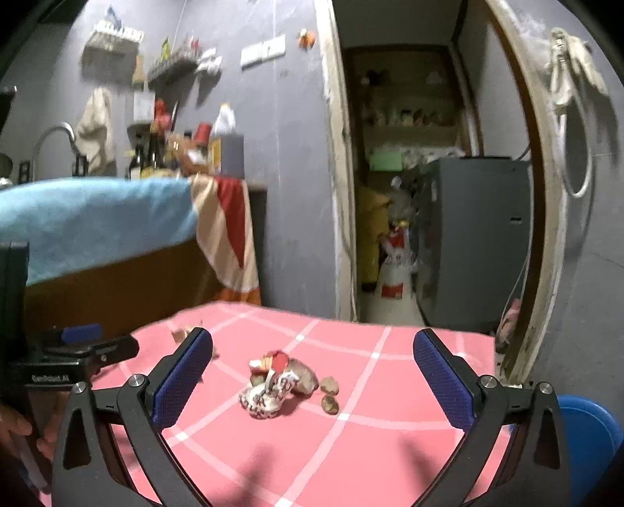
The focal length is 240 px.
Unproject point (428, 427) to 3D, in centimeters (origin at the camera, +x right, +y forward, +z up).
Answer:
(9.7, 14.2, -13.6)

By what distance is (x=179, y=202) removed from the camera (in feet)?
1.277

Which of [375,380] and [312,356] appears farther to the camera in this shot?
[312,356]

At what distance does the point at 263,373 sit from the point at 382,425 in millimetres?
135

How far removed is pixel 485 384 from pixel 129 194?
42.7 centimetres

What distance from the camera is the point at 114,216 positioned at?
25.8 centimetres

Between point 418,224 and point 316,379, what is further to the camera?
point 418,224

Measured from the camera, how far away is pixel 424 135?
1.552 meters

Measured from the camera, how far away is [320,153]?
2.083 ft

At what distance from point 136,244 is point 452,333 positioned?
18.90 inches

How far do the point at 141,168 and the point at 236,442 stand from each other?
0.804m

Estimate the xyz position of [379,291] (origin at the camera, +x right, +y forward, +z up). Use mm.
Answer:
(482, 1606, -214)

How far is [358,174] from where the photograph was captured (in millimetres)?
1723

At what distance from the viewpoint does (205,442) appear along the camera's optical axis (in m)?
0.143

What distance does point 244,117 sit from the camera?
67.3cm

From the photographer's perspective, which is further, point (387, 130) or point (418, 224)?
point (387, 130)

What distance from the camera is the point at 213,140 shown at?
562mm

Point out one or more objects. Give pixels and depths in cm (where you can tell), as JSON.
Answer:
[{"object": "blue basin", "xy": [585, 437]}, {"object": "grey cabinet", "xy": [476, 234], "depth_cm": 84.1}]
